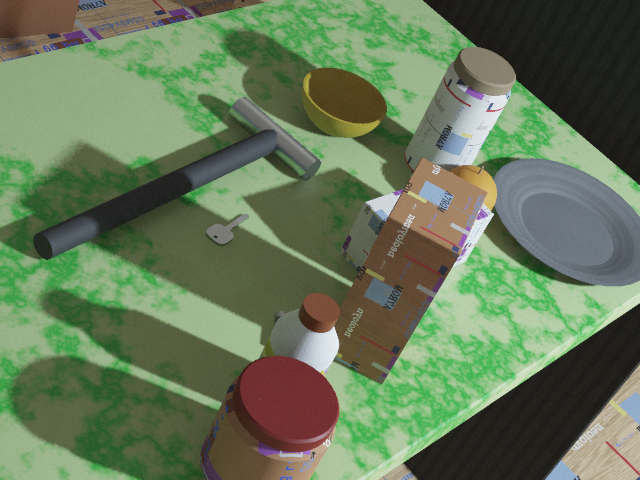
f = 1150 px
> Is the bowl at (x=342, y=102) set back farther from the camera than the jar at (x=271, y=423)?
Yes.
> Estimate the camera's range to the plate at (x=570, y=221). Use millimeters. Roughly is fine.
1291mm.
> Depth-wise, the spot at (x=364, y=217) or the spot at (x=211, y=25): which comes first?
The spot at (x=364, y=217).
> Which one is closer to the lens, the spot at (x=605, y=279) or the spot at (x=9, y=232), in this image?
The spot at (x=9, y=232).
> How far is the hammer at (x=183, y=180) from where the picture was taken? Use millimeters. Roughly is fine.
1090mm.
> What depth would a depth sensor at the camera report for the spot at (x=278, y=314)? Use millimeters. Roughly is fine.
1026mm.
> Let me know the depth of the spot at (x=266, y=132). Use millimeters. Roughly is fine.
1182mm.
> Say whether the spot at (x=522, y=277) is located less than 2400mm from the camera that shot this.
Yes.
